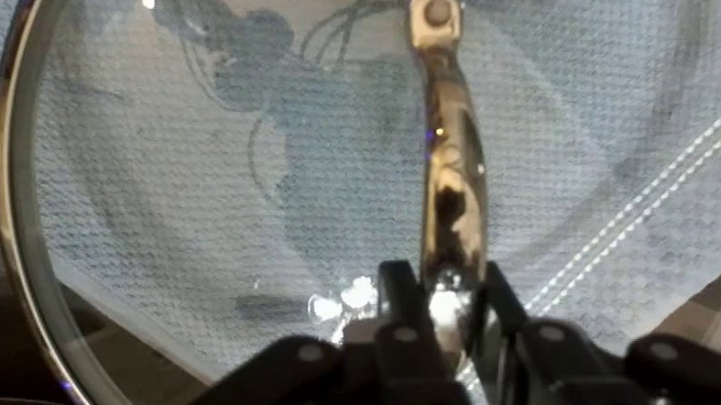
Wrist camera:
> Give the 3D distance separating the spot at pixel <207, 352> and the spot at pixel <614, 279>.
208 mm
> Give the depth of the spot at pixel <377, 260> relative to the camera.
320 mm
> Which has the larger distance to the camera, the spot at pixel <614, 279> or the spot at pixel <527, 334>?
The spot at pixel <614, 279>
